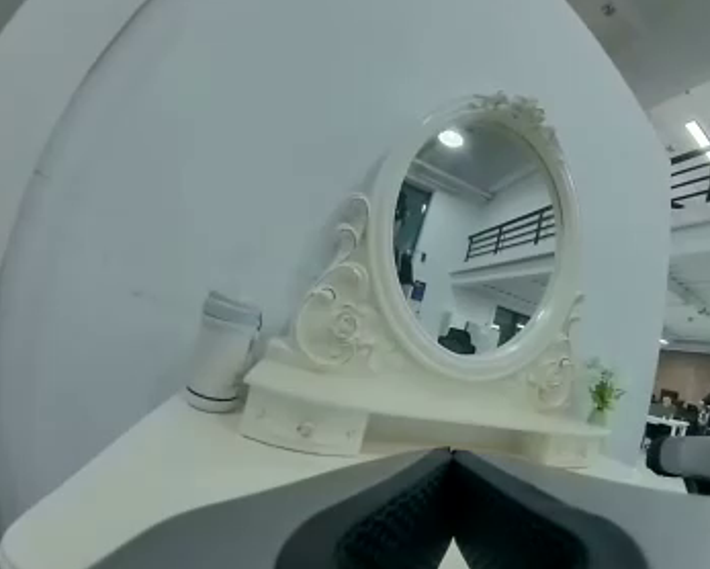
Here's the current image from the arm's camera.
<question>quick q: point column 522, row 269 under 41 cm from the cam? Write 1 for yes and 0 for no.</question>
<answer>0</answer>
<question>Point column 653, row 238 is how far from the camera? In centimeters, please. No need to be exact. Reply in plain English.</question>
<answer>The z-distance from the camera to point column 653, row 238 is 80 cm.</answer>
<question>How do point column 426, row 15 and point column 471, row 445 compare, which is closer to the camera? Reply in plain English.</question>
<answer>Between point column 471, row 445 and point column 426, row 15, the nearer to the camera turns out to be point column 471, row 445.</answer>
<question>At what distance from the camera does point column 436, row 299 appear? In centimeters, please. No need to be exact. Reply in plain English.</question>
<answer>Along the camera's viewing axis, point column 436, row 299 is 63 cm out.</answer>
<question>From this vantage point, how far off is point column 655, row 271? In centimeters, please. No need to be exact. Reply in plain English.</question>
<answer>From the viewpoint of this photo, point column 655, row 271 is 79 cm away.</answer>
